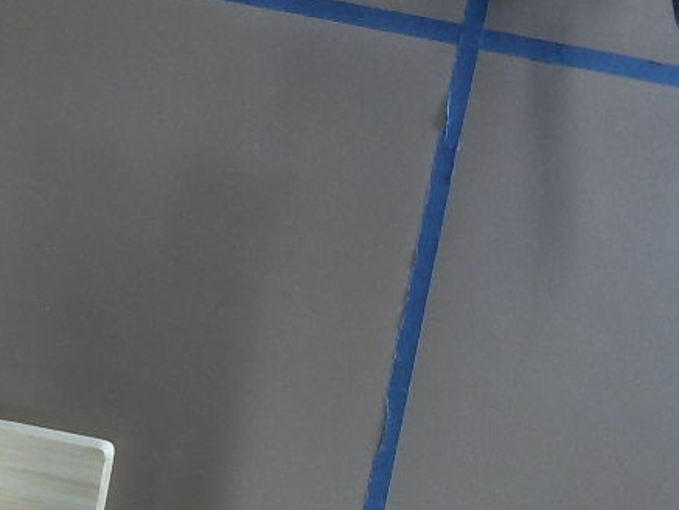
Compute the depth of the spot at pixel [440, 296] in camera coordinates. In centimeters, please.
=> 34.8
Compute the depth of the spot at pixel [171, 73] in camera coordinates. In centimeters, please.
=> 34.5
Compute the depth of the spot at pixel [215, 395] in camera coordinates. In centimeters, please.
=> 34.0
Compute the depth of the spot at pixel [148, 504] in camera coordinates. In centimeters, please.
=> 33.6
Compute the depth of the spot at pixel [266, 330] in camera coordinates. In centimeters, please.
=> 34.3
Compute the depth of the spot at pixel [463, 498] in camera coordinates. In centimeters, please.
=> 34.5
